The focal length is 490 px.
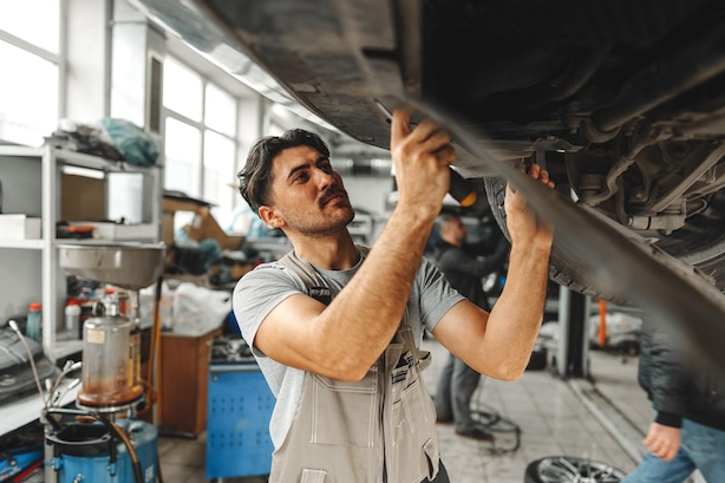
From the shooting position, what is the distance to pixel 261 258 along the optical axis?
4675 mm

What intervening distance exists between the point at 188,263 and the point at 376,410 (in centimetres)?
270

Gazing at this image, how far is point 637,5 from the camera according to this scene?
0.51m

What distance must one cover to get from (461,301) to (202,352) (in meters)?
2.18

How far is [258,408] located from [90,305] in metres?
1.01

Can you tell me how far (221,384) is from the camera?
229 centimetres

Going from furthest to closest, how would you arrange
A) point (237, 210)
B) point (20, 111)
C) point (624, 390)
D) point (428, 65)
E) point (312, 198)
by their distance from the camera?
point (237, 210), point (624, 390), point (20, 111), point (312, 198), point (428, 65)

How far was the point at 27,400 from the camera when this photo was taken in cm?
187

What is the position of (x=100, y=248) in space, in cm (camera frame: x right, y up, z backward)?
(-98, -3, -182)

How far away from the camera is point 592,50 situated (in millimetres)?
691

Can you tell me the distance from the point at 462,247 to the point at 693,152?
2277 mm

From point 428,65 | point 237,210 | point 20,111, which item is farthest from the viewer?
point 237,210

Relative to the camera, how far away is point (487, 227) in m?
4.35

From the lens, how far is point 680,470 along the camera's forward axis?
164 cm

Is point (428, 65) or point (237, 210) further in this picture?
point (237, 210)

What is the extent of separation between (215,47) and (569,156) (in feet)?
2.49

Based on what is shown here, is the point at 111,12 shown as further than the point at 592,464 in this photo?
Yes

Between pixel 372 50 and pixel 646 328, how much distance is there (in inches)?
63.7

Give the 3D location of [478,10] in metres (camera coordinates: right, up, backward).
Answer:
(0.15, 0.30, -0.63)

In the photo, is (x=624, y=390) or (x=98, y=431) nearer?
(x=98, y=431)

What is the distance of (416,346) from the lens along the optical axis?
1.14m

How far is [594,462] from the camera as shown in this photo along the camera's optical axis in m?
2.27

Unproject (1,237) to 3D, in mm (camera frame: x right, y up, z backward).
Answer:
(-1486, 15, -2010)
